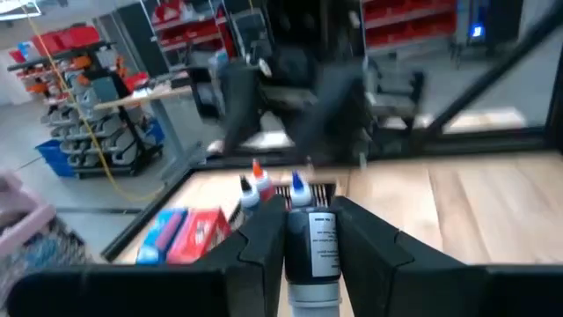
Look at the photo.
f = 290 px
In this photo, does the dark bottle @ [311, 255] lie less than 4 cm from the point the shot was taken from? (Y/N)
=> N
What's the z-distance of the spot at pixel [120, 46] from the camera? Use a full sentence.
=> The estimated depth of the spot at pixel [120, 46] from the camera is 484 cm.
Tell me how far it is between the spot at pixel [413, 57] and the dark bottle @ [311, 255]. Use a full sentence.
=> In the real scene, the spot at pixel [413, 57] and the dark bottle @ [311, 255] are separated by 433 cm, point to point.
